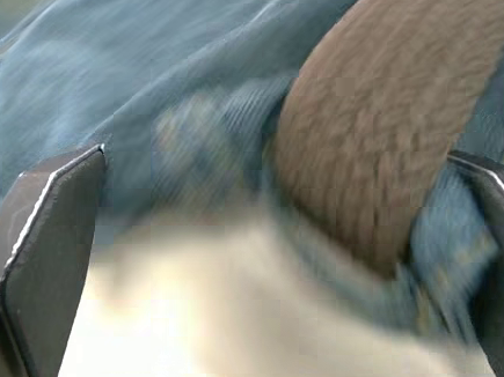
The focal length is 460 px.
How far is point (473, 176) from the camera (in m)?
0.075
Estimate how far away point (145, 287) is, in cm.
10.9
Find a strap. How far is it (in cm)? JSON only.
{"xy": [380, 101], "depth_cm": 8.4}
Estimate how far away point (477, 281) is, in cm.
7.2
